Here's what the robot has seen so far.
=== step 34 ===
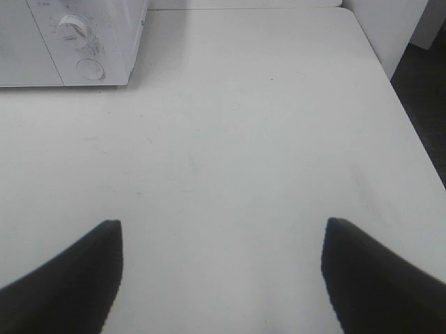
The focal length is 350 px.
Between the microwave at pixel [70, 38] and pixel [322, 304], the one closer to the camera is pixel [322, 304].
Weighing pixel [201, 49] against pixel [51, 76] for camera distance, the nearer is pixel [51, 76].
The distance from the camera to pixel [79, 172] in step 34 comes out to 0.44 m.
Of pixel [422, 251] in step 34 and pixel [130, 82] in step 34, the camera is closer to pixel [422, 251] in step 34.
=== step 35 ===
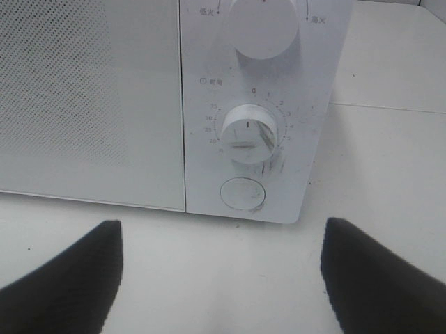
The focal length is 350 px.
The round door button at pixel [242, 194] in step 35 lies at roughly 0.28 m from the camera.
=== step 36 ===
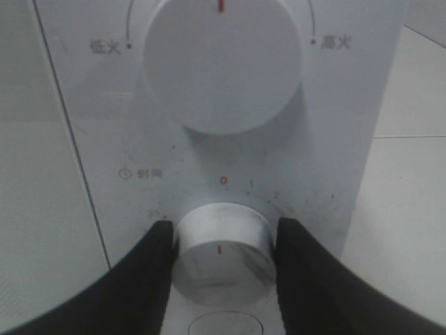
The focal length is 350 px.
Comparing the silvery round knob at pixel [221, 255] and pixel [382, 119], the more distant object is pixel [382, 119].
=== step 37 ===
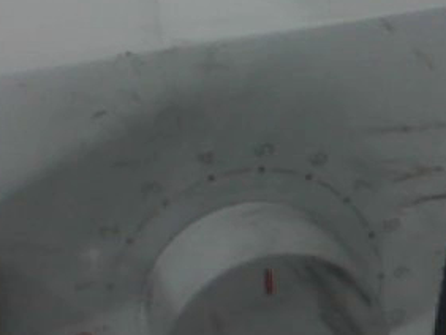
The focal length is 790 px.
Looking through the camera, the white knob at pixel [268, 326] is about 0.12 m away.
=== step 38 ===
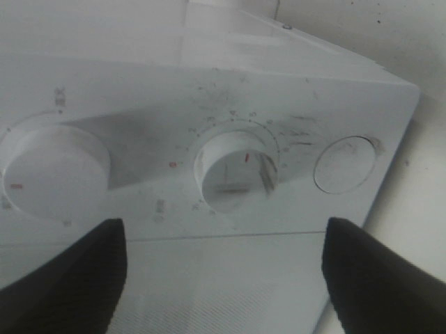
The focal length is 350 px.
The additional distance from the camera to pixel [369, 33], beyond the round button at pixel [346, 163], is 0.06 m.
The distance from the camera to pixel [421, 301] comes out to 0.07 m.
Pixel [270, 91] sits 0.15 m from the camera.
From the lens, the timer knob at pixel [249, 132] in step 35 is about 0.22 m away.
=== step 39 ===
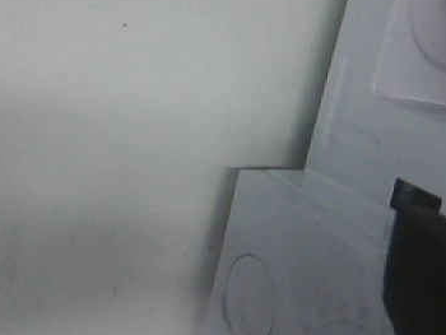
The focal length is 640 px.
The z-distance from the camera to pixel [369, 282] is 0.22 m.
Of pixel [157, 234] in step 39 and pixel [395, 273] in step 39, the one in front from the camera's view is pixel [395, 273] in step 39.
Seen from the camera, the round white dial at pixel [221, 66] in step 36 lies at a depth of 0.08 m.
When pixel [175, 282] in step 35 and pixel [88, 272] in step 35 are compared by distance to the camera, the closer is pixel [88, 272] in step 35.
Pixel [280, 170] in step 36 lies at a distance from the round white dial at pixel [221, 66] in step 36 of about 0.05 m.
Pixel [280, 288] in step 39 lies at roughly 0.26 m from the camera.
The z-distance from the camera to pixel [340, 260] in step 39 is 0.23 m.
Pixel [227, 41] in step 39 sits 0.28 m from the camera.
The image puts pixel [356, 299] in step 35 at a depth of 0.10 m.
